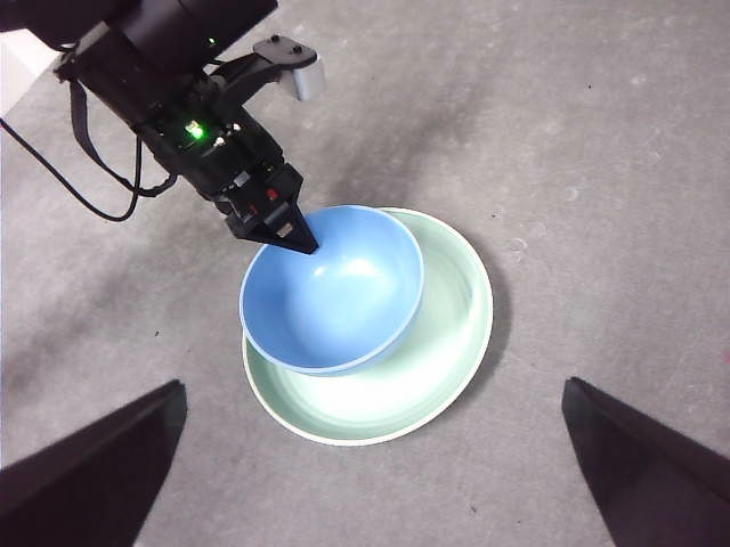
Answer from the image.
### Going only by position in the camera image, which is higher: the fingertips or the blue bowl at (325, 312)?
the blue bowl at (325, 312)

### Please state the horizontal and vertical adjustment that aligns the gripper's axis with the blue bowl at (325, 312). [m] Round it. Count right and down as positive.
(-0.04, 0.11)

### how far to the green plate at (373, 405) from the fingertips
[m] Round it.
0.27

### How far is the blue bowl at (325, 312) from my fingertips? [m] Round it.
0.30

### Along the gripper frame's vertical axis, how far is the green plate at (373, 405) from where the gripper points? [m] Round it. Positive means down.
0.16

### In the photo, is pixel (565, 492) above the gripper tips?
no

